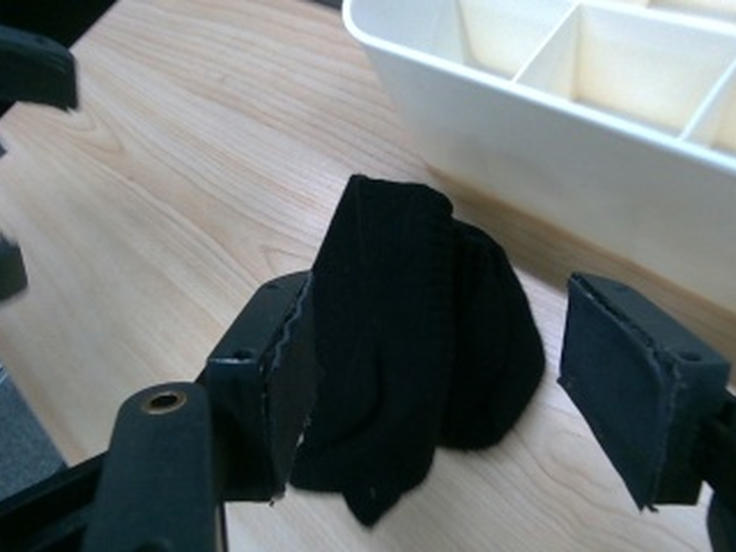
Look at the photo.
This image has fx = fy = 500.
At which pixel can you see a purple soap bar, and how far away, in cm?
I can't tell, because I don't see any purple soap bar.

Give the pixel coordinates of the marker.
I don't see any marker in this image.

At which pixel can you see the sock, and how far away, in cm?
[433, 392], 17.1 cm

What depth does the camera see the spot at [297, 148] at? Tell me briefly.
Looks like 26.0 cm.

